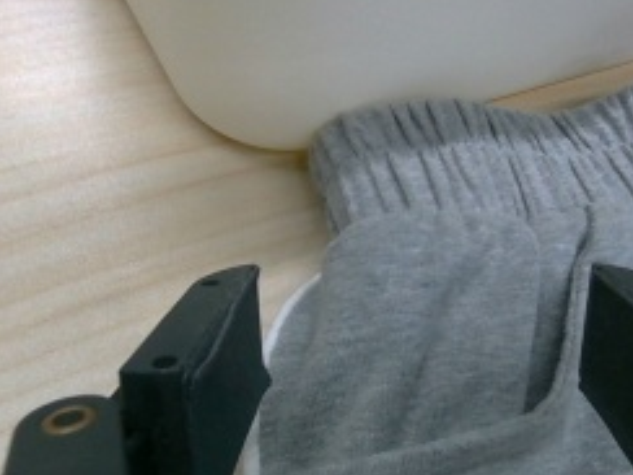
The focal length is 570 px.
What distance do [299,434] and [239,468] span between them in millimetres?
15

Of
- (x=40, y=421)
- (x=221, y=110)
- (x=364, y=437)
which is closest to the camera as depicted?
(x=40, y=421)

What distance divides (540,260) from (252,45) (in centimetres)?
8.5

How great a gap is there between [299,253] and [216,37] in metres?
0.06

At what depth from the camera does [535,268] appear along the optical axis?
0.12 meters

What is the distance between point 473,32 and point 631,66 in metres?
0.11

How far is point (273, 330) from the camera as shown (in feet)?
0.42

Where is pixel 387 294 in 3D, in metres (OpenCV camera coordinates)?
(0.016, 0.012, 0.121)

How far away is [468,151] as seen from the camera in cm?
15.2

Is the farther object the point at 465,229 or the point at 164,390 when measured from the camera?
the point at 465,229

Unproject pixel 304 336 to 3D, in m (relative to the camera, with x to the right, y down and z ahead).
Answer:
(-0.002, 0.021, 0.120)

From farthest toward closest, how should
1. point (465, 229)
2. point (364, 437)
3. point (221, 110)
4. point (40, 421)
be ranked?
point (221, 110), point (465, 229), point (364, 437), point (40, 421)

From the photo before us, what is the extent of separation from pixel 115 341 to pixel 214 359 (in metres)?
0.07

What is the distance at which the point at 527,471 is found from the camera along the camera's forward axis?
0.318 feet

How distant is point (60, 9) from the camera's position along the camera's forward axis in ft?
0.64

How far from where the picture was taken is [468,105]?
0.16 metres

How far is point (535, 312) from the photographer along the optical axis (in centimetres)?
11.7

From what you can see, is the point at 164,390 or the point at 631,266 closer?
the point at 164,390

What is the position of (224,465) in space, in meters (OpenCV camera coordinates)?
(-0.013, 0.032, 0.078)

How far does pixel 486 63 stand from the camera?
0.570ft

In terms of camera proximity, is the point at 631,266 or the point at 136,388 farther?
the point at 631,266

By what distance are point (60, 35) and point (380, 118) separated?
0.350 ft

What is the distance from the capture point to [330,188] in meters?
0.15
